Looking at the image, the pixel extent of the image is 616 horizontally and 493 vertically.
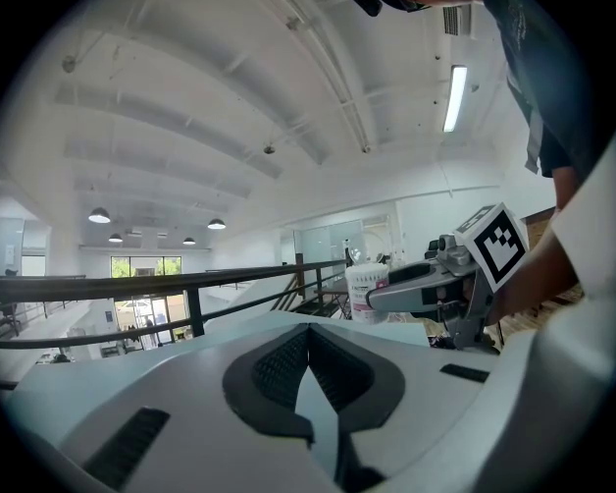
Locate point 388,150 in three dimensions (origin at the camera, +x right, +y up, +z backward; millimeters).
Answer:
(1782, 2114, -2720)

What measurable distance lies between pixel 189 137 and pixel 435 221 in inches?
204.89

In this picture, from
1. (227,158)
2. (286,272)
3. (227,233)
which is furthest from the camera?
(227,233)

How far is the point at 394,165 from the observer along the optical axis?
267.3cm

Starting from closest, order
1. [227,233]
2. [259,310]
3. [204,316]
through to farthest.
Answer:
[204,316] → [259,310] → [227,233]

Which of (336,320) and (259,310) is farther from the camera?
(259,310)

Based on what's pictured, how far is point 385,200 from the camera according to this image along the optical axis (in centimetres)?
280.4

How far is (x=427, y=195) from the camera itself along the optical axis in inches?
96.63

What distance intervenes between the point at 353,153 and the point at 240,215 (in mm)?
4177

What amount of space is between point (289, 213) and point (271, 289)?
2.112 metres

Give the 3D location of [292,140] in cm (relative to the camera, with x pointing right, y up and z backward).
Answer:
(-30.2, 215.8, -265.7)

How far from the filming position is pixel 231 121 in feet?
7.315

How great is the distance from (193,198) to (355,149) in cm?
519.0

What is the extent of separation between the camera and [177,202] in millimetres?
3892

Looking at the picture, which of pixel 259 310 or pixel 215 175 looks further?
pixel 215 175

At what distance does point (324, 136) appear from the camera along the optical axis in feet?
9.097

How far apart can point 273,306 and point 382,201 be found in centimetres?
315.9

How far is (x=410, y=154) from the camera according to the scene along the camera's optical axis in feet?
8.178

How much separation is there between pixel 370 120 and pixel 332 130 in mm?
796

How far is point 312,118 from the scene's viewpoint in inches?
89.52

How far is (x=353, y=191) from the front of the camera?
10.330 feet

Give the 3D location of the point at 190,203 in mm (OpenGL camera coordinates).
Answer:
(-4038, 1501, -4225)

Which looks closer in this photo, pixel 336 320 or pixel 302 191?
pixel 336 320
